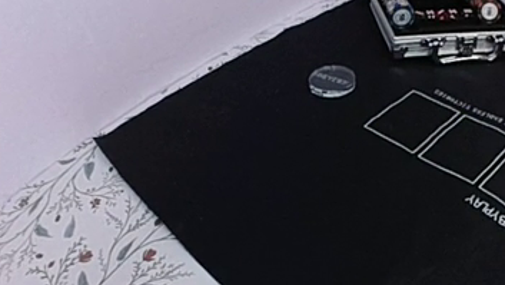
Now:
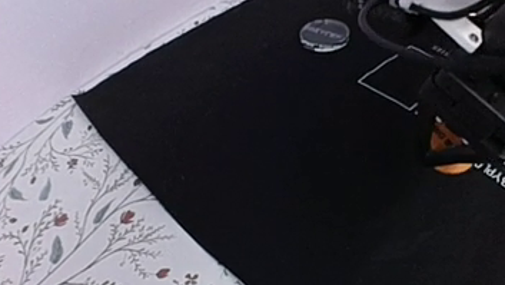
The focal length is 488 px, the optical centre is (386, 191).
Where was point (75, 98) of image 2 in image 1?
[96, 140]
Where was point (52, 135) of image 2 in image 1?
[74, 175]
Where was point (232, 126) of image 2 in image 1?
[246, 170]
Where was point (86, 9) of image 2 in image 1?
[106, 56]
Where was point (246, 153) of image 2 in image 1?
[260, 196]
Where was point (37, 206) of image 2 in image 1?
[63, 243]
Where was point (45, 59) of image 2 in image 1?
[67, 103]
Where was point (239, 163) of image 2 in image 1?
[254, 205]
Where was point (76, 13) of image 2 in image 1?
[96, 60]
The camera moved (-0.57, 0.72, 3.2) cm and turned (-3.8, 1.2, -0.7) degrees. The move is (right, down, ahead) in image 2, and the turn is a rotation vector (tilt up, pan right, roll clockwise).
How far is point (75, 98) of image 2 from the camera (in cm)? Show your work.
Match in image 1: (96, 140)
Lens distortion: too large to triangulate
Depth: about 49.3 cm
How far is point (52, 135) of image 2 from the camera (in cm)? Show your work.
Match in image 1: (74, 175)
Lens distortion: too large to triangulate
Depth: about 45.7 cm
